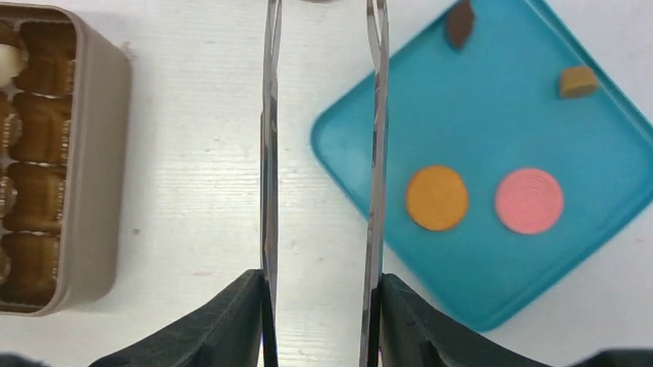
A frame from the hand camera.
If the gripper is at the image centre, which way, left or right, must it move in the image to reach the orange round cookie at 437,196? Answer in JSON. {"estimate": "right"}
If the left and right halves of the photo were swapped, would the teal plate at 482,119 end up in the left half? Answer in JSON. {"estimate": "yes"}
